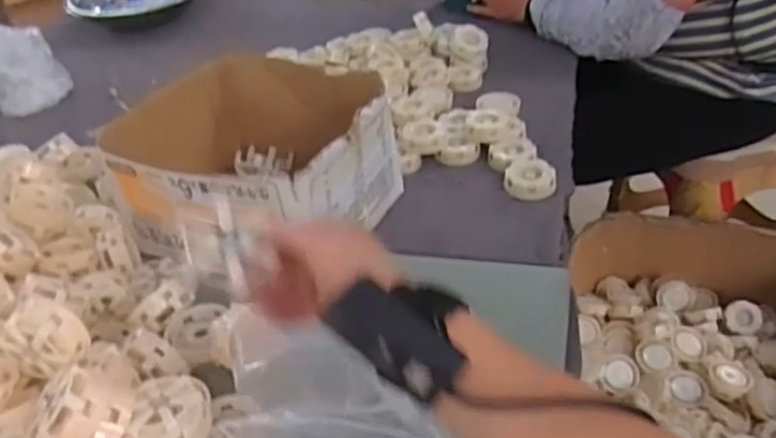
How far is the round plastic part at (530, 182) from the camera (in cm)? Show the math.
Edge pixels: (503, 180), (556, 180)
Real size ≈ 6.7 cm
Size in the image = 556 - 503 = 53 px
Focal length ≈ 690 px
Depth = focal length · real size / size in the image = 690 · 6.7 / 53 = 87.2 cm
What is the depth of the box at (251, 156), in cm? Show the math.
Edge pixels: (105, 164), (391, 122)
Real size ≈ 34.3 cm
Size in the image = √((391 - 105)² + (164 - 122)²) = 289 px
Depth = focal length · real size / size in the image = 690 · 34.3 / 289 = 81.9 cm
